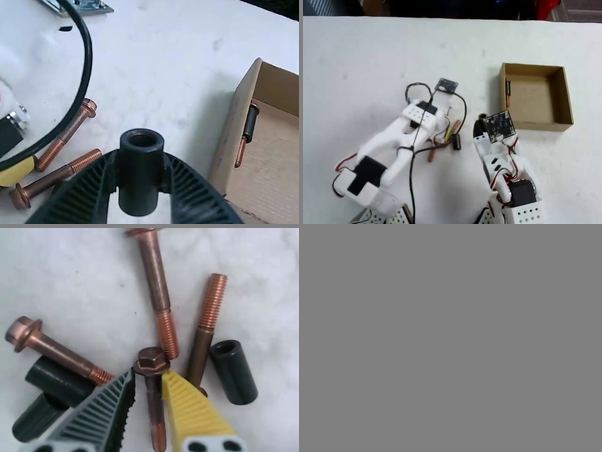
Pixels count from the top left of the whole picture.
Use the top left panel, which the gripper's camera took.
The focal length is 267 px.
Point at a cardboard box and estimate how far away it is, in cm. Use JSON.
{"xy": [224, 145], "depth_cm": 24.0}
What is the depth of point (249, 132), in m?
0.25
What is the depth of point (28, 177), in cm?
21.6
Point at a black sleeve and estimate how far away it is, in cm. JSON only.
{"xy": [141, 180], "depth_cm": 12.1}
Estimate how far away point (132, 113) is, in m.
0.27
